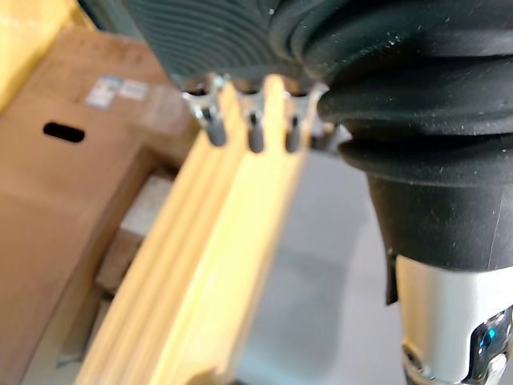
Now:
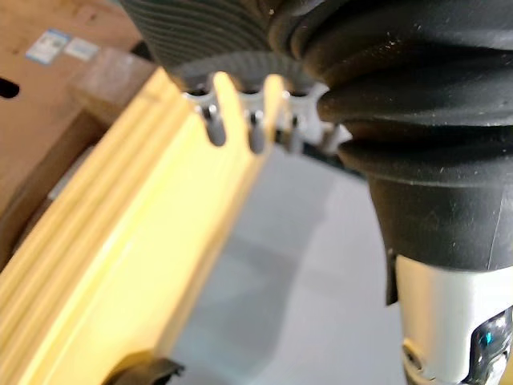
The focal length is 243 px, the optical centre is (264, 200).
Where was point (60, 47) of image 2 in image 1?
[115, 91]
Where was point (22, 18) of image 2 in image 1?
[77, 68]
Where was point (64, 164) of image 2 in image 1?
[130, 195]
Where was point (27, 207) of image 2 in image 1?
[105, 237]
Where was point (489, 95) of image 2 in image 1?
on the gripper
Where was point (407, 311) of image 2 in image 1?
on the gripper
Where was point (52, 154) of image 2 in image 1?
[121, 188]
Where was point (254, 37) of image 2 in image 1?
on the gripper
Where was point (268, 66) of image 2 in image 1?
on the gripper
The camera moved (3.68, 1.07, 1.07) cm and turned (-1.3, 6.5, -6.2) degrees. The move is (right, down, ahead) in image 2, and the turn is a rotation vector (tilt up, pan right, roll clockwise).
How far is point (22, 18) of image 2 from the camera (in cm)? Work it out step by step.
Match in image 1: (77, 68)
Lens distortion: too large to triangulate
Depth by eye ≈ 38.6 cm
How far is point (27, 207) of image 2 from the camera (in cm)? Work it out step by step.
Match in image 1: (105, 237)
Lens distortion: small
With the camera's turn undone = (105, 237) rotated by (1.3, -6.5, 6.2) degrees = (60, 214)
Disparity in x = 60 − 27 = 33 px
Pixels from centre = 60 − 264 = -204 px
Depth = (focal length × move right − pixels from centre × move ahead) ÷ disparity = (243 × 3.68 − (-204) × 1.07) ÷ 33 = (894.24 − (-218.28)) ÷ 33 = 1112.52 ÷ 33 = 33.7 cm
